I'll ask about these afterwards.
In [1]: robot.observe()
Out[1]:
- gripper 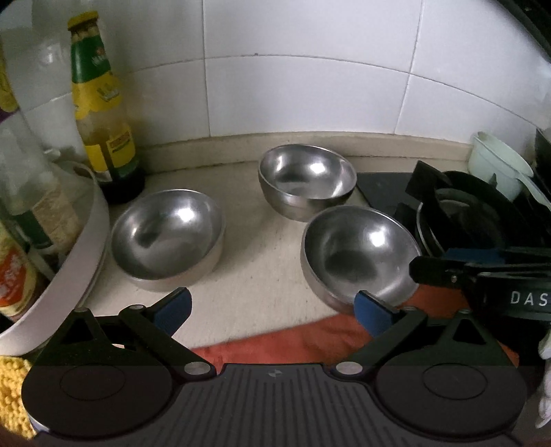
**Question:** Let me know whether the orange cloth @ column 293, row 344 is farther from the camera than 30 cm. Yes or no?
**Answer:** no

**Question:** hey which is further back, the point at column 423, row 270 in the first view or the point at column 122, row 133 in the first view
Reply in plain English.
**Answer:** Farther: the point at column 122, row 133 in the first view

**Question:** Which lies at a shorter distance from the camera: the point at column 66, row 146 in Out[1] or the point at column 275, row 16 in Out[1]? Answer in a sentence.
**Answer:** It looks like the point at column 275, row 16 in Out[1] is nearer.

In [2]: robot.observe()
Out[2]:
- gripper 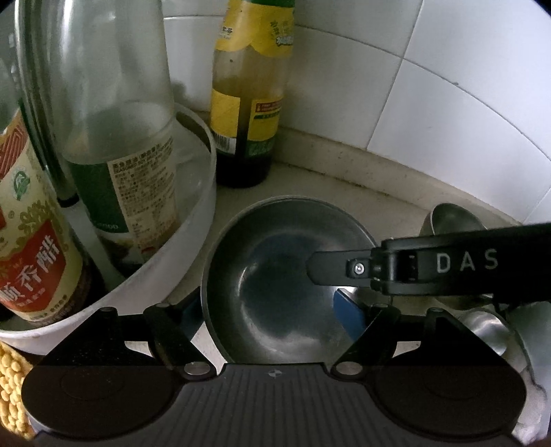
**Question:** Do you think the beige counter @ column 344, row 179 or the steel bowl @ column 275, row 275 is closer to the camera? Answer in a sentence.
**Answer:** The steel bowl is nearer the lens.

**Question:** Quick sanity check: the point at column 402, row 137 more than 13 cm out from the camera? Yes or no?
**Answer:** yes

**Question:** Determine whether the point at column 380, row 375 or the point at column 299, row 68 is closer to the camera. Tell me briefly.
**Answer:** Looks like the point at column 380, row 375.

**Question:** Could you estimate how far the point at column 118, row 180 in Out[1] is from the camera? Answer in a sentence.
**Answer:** That's 28.7 cm.

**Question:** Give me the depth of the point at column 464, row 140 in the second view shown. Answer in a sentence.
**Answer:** The depth is 23.1 cm.

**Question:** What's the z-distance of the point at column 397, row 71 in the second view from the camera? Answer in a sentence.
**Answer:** It's 20.4 cm away.

